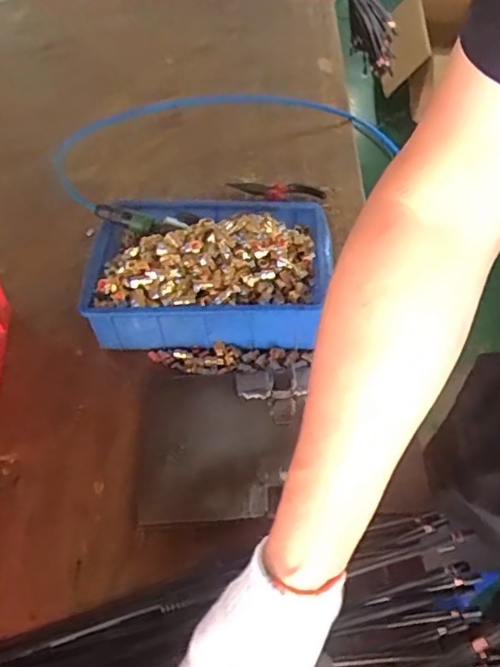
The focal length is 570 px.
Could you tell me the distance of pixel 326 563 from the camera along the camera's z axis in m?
0.360

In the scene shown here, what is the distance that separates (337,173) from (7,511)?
0.696 m

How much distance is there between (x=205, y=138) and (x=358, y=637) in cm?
81.0

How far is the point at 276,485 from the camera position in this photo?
58.2cm

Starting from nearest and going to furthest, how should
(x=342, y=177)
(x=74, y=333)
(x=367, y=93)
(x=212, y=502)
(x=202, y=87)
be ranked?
(x=212, y=502) < (x=74, y=333) < (x=342, y=177) < (x=202, y=87) < (x=367, y=93)

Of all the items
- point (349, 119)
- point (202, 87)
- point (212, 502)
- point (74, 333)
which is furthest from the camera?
point (202, 87)

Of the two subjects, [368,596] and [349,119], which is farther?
[349,119]

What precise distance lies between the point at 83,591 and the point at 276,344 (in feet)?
1.094

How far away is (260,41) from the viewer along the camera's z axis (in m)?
1.297

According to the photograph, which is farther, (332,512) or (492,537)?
(492,537)

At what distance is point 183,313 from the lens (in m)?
0.655

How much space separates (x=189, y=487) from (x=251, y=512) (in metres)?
0.070

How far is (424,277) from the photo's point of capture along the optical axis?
1.107 ft

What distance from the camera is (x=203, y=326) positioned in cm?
67.1

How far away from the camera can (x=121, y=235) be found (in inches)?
29.79

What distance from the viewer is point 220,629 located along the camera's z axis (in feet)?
1.235

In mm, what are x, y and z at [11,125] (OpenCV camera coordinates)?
(-495, -433, 1163)

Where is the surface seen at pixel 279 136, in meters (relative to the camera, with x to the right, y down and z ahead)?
(0.053, -0.361, 1.024)

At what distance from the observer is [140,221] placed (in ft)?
2.394

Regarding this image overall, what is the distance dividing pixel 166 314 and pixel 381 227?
35.3cm

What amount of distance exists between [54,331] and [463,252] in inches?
22.18

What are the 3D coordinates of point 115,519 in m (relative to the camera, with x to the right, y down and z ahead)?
(-0.138, 0.190, 0.588)

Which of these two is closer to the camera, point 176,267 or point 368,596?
point 368,596
